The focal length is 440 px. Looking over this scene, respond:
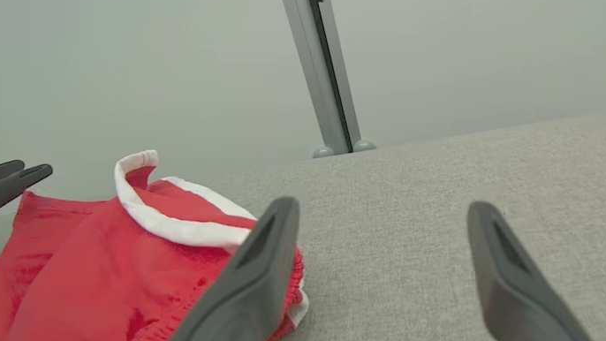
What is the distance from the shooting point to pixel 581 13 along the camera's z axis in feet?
1.788

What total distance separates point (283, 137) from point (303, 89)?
0.091 meters

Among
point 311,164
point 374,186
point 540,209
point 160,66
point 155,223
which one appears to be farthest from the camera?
point 160,66

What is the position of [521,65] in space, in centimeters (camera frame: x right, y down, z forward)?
(32.2, -15.8, 59.7)

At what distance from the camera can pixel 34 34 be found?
72.9 cm

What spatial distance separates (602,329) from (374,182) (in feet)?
0.667

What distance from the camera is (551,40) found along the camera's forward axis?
0.569 metres

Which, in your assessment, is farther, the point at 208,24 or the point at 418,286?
the point at 208,24

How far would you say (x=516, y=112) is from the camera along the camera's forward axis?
0.630m

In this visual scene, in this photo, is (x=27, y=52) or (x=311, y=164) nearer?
(x=311, y=164)

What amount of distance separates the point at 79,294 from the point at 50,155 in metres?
0.650

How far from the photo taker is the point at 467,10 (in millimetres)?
578

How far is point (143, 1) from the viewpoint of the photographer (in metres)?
0.669

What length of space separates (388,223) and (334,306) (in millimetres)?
78

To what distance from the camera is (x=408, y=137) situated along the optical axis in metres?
0.691

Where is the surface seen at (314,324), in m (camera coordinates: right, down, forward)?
(0.006, 0.082, 0.229)

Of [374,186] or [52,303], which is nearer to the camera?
[52,303]

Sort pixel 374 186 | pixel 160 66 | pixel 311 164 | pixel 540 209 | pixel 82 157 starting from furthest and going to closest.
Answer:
pixel 82 157 > pixel 160 66 > pixel 311 164 > pixel 374 186 > pixel 540 209

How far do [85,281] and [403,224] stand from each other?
196 millimetres

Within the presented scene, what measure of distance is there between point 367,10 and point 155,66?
334 millimetres

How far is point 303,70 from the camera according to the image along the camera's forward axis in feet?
2.207

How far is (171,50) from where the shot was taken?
0.697 m

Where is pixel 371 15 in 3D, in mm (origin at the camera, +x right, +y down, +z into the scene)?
(97, -220, 611)
